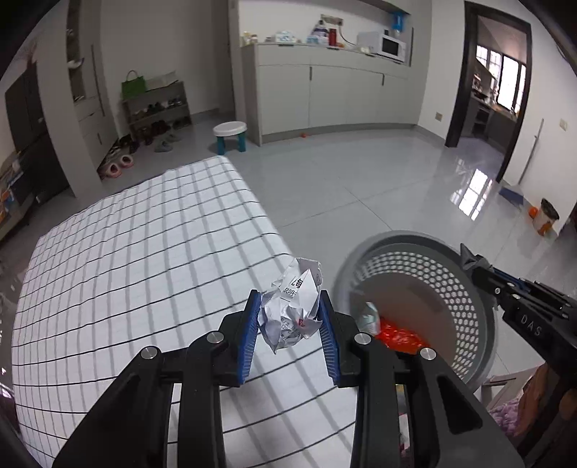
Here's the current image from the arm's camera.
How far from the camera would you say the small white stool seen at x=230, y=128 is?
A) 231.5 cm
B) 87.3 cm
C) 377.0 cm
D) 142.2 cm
D) 142.2 cm
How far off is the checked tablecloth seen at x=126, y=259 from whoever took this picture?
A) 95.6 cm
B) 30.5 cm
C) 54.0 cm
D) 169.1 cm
B) 30.5 cm
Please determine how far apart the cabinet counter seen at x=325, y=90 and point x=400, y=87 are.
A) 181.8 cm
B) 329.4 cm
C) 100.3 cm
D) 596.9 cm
C) 100.3 cm
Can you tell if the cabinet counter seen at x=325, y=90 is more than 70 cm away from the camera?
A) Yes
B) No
A) Yes
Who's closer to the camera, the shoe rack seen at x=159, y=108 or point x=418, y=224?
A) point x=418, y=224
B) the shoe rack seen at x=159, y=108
A) point x=418, y=224
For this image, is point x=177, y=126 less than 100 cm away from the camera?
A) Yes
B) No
B) No
